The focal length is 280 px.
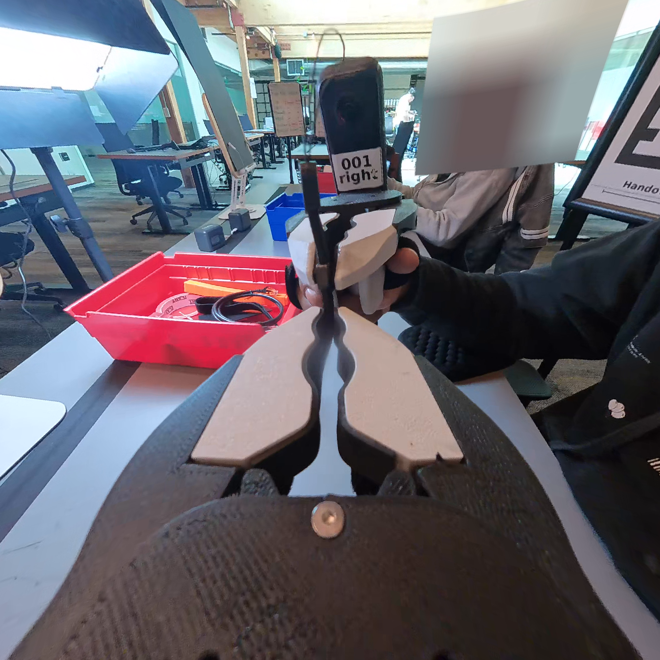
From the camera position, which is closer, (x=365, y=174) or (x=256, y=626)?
(x=256, y=626)

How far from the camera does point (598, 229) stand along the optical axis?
9.393 ft

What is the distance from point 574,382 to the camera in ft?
4.459

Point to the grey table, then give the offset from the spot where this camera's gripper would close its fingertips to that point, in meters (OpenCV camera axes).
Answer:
(53,360), offset (-0.445, 0.059, 0.302)

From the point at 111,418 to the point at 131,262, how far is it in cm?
270.7

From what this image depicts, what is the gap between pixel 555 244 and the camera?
8.961 ft

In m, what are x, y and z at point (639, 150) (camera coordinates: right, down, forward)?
(0.562, -0.327, 0.503)

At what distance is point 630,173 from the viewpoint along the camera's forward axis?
521 millimetres

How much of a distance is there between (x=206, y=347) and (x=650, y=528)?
0.487 metres

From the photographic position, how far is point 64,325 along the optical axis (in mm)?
1735

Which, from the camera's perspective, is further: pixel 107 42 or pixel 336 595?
pixel 107 42

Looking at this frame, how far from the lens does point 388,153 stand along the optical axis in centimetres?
244.7

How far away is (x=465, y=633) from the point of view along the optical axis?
0.038 m

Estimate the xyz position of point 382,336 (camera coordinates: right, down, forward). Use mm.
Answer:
(20, 3, 105)

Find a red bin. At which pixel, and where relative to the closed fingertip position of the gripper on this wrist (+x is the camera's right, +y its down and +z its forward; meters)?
(171, 336), offset (-0.220, 0.018, 0.241)

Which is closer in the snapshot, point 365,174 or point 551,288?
point 365,174

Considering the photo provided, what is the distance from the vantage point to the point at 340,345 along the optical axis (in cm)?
10.2

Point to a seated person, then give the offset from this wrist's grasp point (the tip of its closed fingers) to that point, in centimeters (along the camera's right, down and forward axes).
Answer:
(464, 214), offset (43.4, -36.4, 74.8)

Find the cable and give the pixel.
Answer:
(318, 228)

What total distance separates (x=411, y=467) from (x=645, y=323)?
377mm

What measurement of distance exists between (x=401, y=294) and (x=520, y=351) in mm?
206
